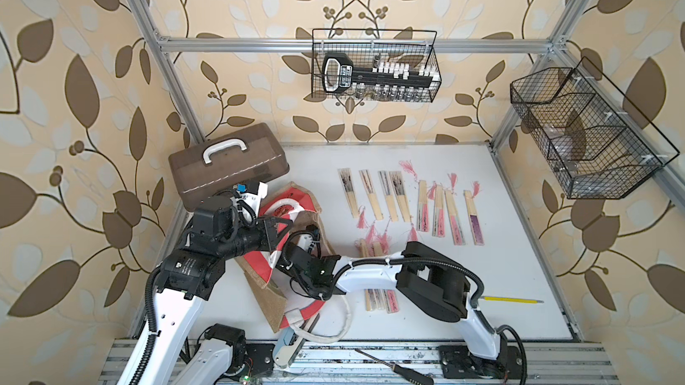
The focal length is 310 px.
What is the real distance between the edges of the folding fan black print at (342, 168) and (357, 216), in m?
0.194
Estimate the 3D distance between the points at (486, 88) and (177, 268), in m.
1.074
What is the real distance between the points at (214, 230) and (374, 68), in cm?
58.5
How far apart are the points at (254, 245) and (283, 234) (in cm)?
8.1
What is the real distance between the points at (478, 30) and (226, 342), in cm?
104.7
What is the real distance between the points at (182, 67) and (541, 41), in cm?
112.2
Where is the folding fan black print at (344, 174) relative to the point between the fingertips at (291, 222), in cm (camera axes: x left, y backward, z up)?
-13.9, -42.5, 11.0
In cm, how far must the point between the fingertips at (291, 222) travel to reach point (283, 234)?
4.0
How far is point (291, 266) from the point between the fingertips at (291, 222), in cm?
9.6
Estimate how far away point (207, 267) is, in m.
0.479
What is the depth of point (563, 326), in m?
0.807
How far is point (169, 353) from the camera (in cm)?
42.7
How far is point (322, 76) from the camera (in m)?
0.856
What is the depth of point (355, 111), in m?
1.145
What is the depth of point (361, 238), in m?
0.967
